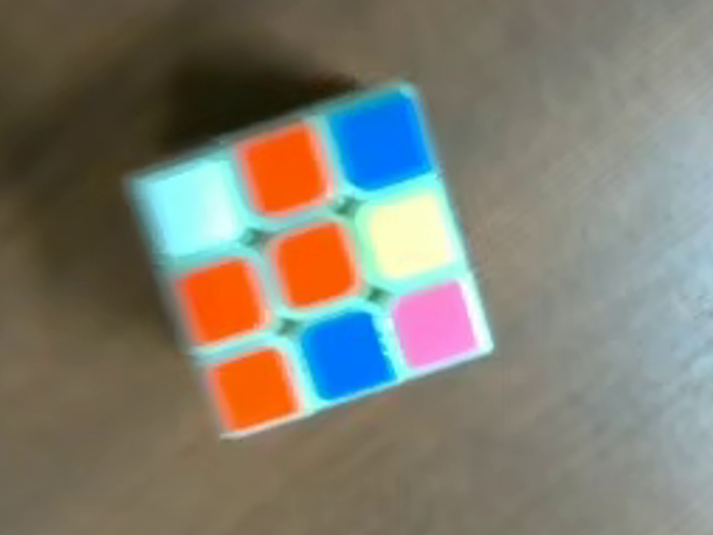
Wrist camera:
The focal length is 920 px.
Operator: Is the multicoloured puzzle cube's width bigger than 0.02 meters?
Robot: yep
